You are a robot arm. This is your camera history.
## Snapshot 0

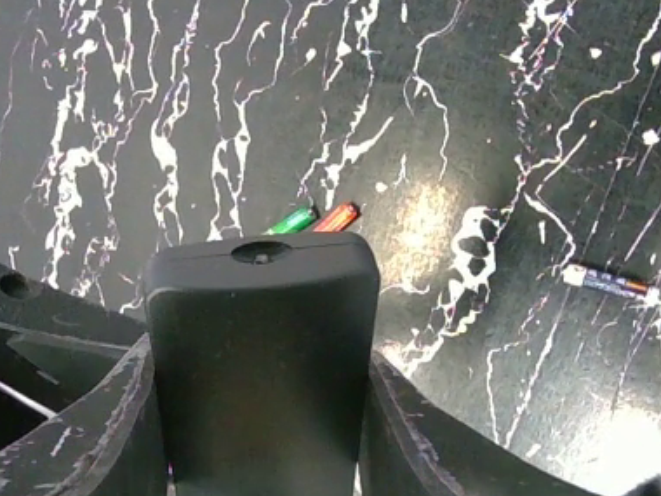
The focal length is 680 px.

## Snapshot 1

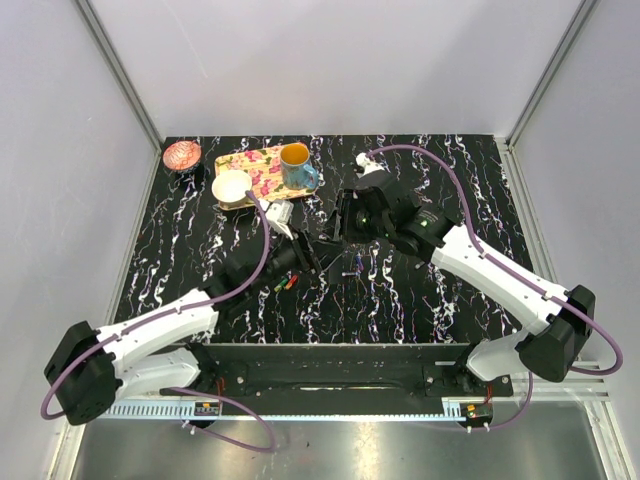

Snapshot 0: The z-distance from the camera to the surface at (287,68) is 41.4 centimetres.
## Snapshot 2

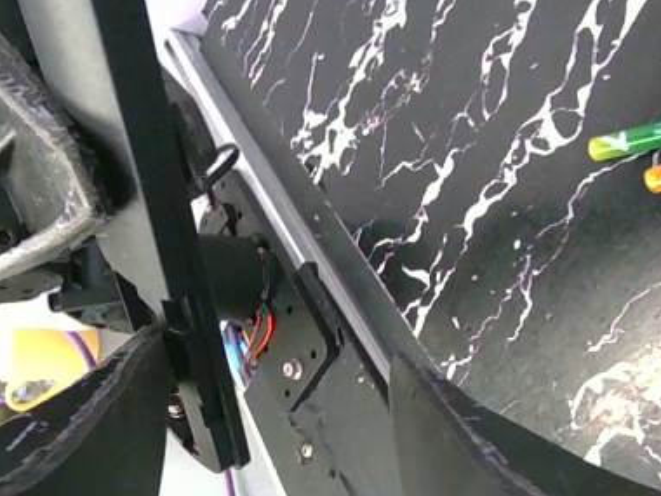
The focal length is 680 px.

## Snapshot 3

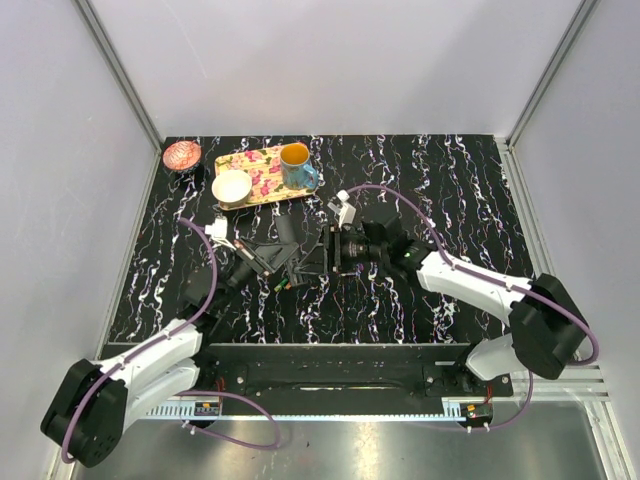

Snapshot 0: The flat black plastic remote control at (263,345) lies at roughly 11.1 centimetres from the camera.
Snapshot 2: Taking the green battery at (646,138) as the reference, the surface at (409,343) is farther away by 11.0 centimetres.
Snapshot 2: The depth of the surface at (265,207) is 51.1 centimetres.
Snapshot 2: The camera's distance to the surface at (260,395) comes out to 49.8 centimetres.
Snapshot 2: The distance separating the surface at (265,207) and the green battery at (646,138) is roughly 28.9 centimetres.
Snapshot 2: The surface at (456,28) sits 38.0 centimetres from the camera.
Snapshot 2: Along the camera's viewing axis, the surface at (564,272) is 31.6 centimetres out.
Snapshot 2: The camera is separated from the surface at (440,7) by 39.0 centimetres.
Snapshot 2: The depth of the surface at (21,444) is 9.0 centimetres.
